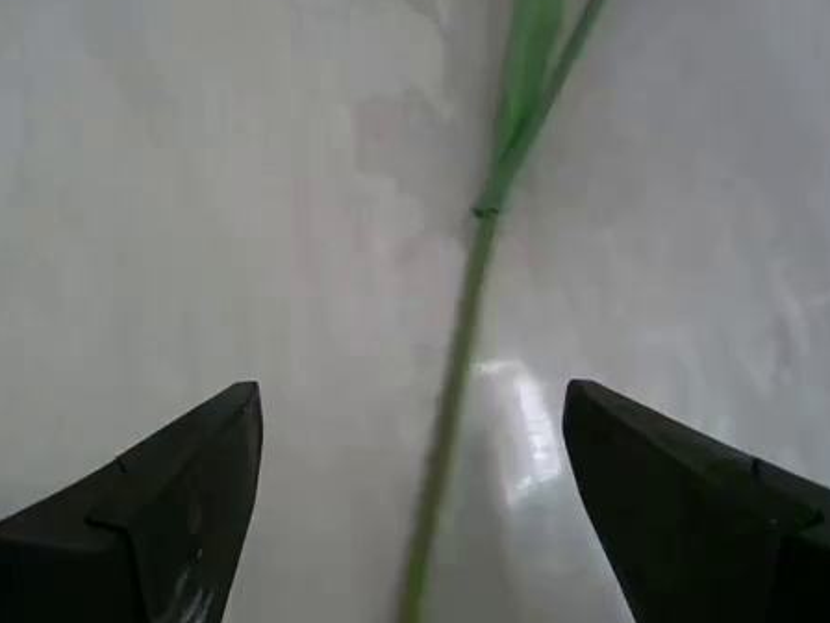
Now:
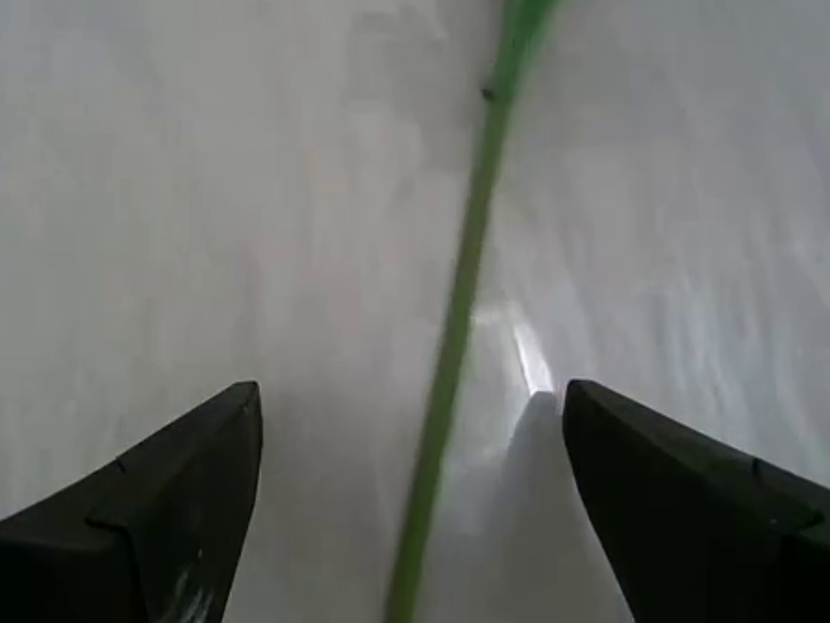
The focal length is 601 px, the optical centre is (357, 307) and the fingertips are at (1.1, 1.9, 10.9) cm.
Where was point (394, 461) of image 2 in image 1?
[398, 489]
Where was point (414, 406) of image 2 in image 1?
[414, 448]
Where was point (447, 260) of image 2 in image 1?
[448, 317]
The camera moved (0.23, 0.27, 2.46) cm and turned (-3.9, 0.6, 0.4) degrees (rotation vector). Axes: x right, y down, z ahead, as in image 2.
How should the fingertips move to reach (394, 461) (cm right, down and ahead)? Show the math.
Match in image 1: (398, 489)
Lens distortion: small
With the camera's turn undone = (398, 489) rotated by (3.9, -0.6, -0.4) degrees = (392, 445)
Parallax in y = 445 - 461 = -16 px
Pixels from centre = 445 - 307 = 138 px
Depth = (focal length · move down - pixels from centre · move ahead) / parallax = (601 · 0.27 - 138 · 2.46) / (-16) = (162.27 - 339.48) / (-16) = -177.21 / (-16) = 11.1 cm
Right of the camera = (x - centre x) · depth / focal length = (394 - 357) · 11.1 / 601 = 0.7 cm
Down from the camera = (y - centre y) · depth / focal length = (461 - 307) · 11.1 / 601 = 2.8 cm
Offset = (right, down, depth) - fingertips = (0.7, 2.8, 11.1) - (1.1, 1.9, 10.9) = (-0.4, 0.9, 0.2) cm
Between the fingers? maybe
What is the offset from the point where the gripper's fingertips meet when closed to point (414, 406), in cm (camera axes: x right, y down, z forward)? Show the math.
Match in image 1: (414, 448)
Lens distortion: small
With the camera's turn undone = (414, 448) rotated by (3.9, -0.6, -0.4) degrees = (408, 405)
Parallax in x = 408 - 414 = -6 px, too small to triangulate
Depth by eye ≈ 11.9 cm
Right of the camera = (x - centre x) · depth / focal length = (414 - 357) · 11.9 / 601 = 1.1 cm
Down from the camera = (y - centre y) · depth / focal length = (406 - 307) · 11.9 / 601 = 2.0 cm
Offset = (right, down, depth) - fingertips = (1.1, 2.0, 11.9) - (1.1, 1.9, 10.9) = (0.0, 0.1, 1.0) cm
Between the fingers? maybe
